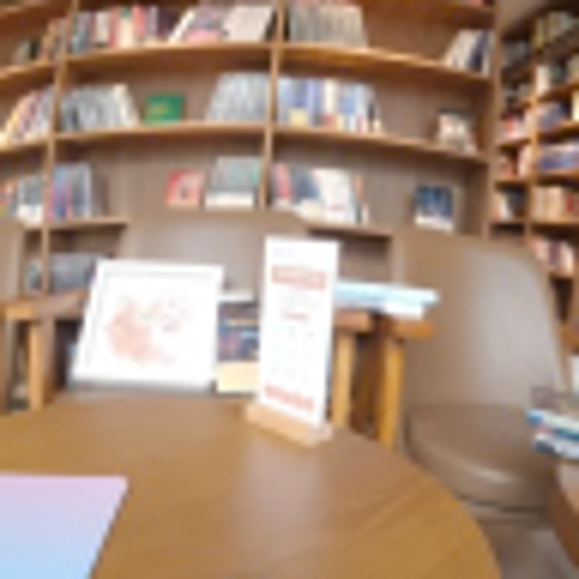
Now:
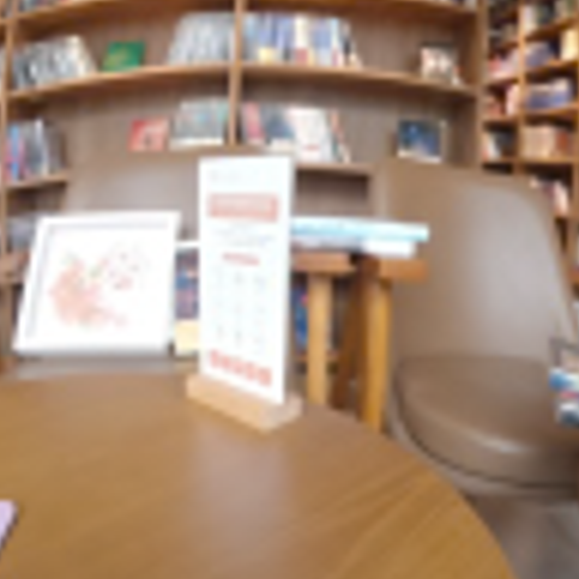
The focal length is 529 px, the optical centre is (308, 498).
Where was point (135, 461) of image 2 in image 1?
[213, 459]
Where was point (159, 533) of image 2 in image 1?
[239, 503]
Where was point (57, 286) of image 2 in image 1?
[112, 324]
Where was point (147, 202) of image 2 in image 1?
[195, 255]
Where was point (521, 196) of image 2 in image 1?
[522, 261]
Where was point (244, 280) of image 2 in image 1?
[296, 332]
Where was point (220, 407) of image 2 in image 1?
[272, 427]
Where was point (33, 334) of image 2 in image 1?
[90, 364]
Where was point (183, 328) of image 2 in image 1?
[227, 370]
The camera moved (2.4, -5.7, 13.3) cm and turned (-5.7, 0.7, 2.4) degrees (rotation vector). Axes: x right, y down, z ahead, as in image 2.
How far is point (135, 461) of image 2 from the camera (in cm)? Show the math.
Same point in image 1: (213, 459)
Lens distortion: too large to triangulate
Estimated depth ≈ 36.5 cm
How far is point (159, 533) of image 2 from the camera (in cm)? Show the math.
Same point in image 1: (239, 503)
Lens distortion: small
With the camera's turn undone = (239, 503) rotated by (5.7, -0.7, -2.4) degrees = (231, 453)
Shift in y = 453 - 533 = -80 px
Pixels from centre = 453 - 498 = -45 px
Depth = (focal length · move down - pixels from centre · move ahead) / shift = (529 · (-5.7) - (-45) · 13.3) / (-80) = (-3015.3 - (-598.5)) / (-80) = -2416.8 / (-80) = 30.2 cm
